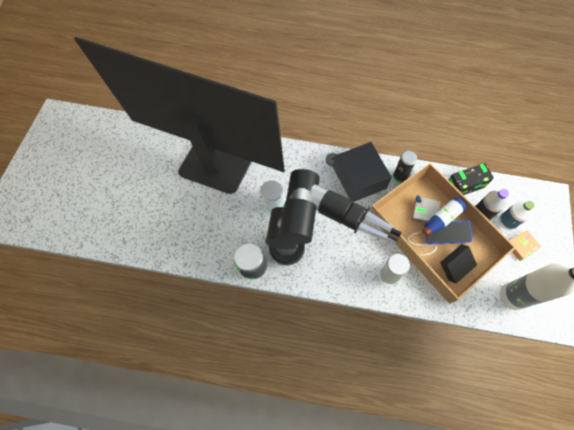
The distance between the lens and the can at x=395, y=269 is 105.2 cm.
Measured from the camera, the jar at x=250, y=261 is 110.5 cm away.
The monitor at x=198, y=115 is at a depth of 107.3 cm.
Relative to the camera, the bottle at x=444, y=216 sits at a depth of 113.9 cm.
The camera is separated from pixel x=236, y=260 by 110.8 cm.
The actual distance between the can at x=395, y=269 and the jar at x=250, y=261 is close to 41.5 cm.
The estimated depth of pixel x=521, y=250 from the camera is 114.3 cm.
